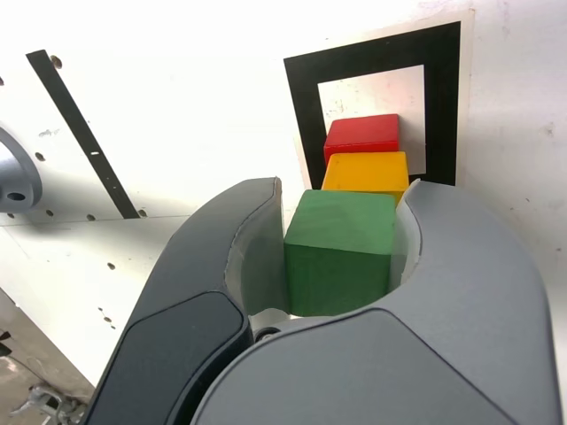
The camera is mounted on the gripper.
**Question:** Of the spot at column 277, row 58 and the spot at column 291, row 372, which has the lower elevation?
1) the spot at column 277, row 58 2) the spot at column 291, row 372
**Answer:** 1

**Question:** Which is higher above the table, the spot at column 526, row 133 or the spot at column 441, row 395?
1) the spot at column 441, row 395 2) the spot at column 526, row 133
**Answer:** 1

